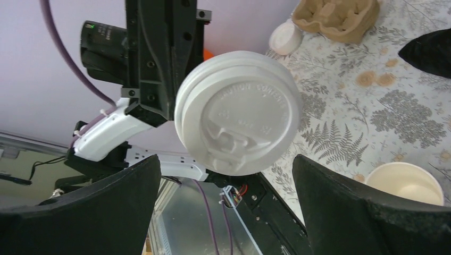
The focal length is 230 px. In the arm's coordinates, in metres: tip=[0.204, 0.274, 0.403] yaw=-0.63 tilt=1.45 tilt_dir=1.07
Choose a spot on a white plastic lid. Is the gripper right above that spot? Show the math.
White plastic lid: at (239, 99)
Spot straight below the gripper: (250, 166)
Error right in the picture ≈ 0.026 m (measured parallel to the ground, though from here the point appears left of the landing spot)
Error up in the picture ≈ 0.026 m
Picture right, in the arm's axes = (cos(yaw), sin(yaw)) = (cos(-0.63), sin(-0.63)) = (0.808, -0.589)
Picture up, in the arm's axes = (-sin(yaw), cos(yaw)) = (0.589, 0.808)
Move = error right × picture right + error up × picture up = 0.026 × (0.808, -0.589) + 0.026 × (0.589, 0.808) = (0.036, 0.006) m
New position = tip + move = (0.204, 0.274) + (0.036, 0.006) = (0.240, 0.280) m
Length of the move = √(0.036² + 0.006²) = 0.036 m
Lined up (within 0.02 m)? 0.036 ≥ 0.02, so no
